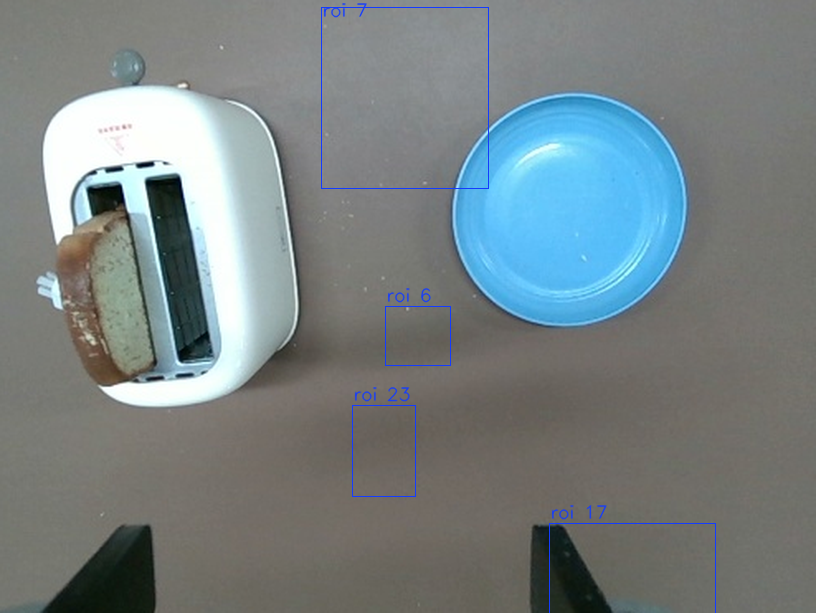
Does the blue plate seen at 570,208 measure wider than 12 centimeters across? Yes
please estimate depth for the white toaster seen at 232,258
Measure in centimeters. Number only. 43.7
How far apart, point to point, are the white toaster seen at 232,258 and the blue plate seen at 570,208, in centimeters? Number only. 30.2
